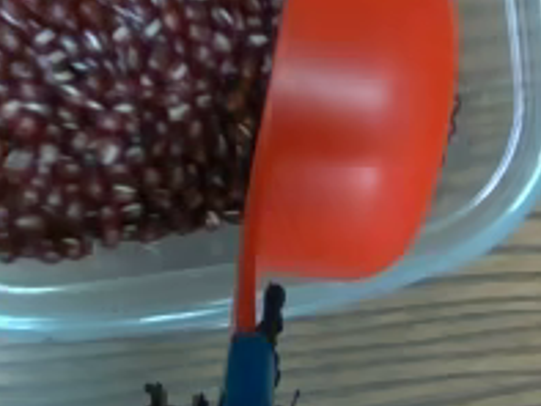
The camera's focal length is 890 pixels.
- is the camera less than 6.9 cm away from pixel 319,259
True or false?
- False
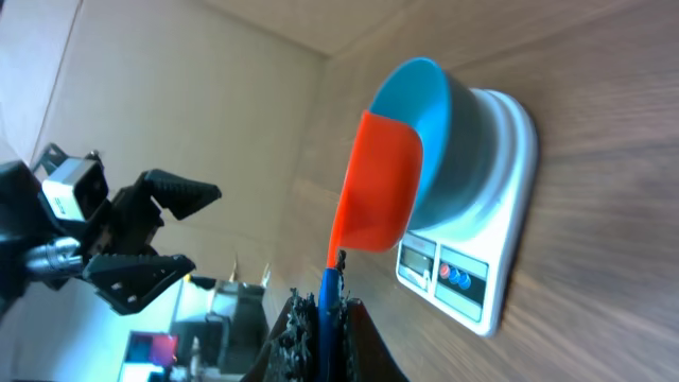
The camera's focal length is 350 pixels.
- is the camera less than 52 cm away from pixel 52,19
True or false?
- False
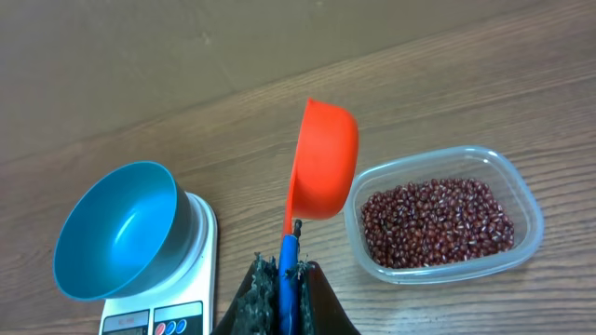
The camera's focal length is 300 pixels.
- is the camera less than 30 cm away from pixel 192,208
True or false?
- False
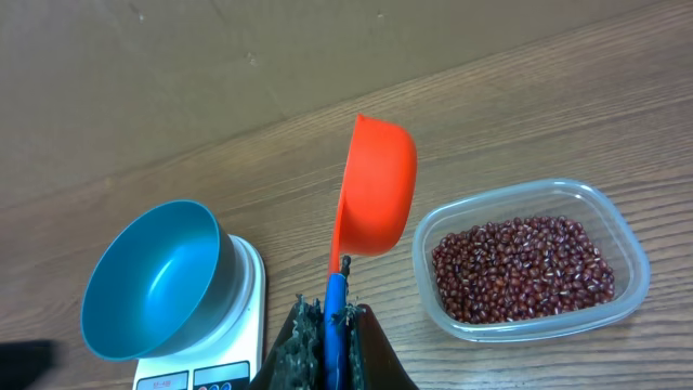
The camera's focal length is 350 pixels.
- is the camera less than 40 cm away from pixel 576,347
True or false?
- True
